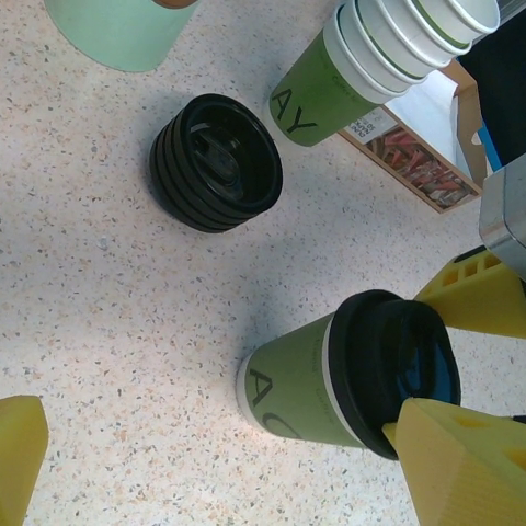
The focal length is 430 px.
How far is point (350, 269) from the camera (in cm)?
40.4
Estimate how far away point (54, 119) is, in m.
0.290
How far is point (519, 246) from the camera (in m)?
0.138
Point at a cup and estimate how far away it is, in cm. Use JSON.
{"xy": [335, 378], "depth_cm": 20.1}
